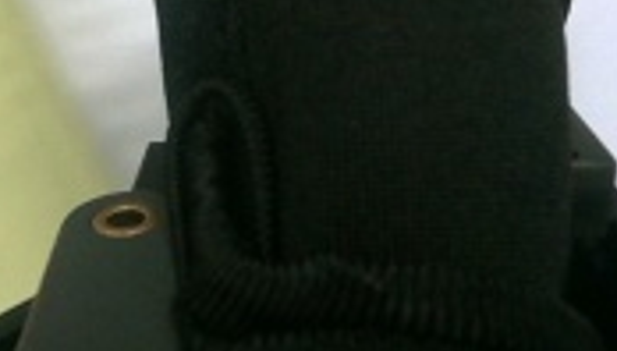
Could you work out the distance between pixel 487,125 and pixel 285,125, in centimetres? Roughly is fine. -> 2 cm
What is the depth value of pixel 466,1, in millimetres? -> 72 mm
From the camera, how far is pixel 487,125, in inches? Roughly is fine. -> 3 in
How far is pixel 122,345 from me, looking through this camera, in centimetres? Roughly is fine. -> 6 cm
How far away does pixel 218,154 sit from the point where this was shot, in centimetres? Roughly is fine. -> 8 cm
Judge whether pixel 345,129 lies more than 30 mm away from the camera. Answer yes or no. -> yes
